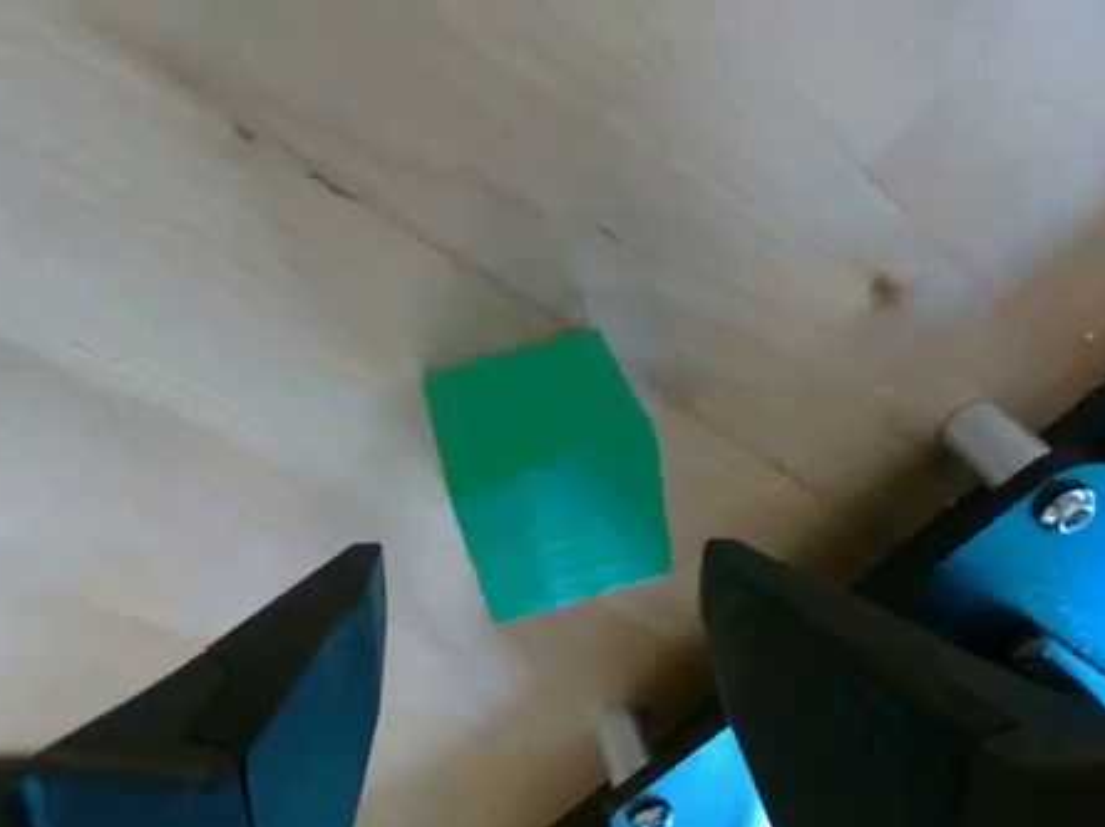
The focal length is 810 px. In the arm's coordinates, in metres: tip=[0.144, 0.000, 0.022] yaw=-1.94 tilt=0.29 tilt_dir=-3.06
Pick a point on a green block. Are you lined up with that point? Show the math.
Green block: at (545, 435)
Spot straight below the gripper: (530, 513)
Gap right in the image ≈ 0.004 m
Gap up in the image ≈ 0.009 m
Image right, in the arm's axes = (cos(yaw), sin(yaw)) = (cos(-1.94), sin(-1.94)) = (-0.361, -0.933)
Image up, in the arm's axes = (-sin(yaw), cos(yaw)) = (0.933, -0.361)
Move = gap right * image right + gap up * image up = 0.004 * (-0.361, -0.933) + 0.009 * (0.933, -0.361) = (0.007, -0.007) m
Target = tip + move = (0.144, 0.000) + (0.007, -0.007) = (0.151, -0.007) m
Distance to move = sqrt(0.007^2 + (-0.007)^2) = 0.010 m
Lined up (within 0.02 m)? 0.010 < 0.02, so yes
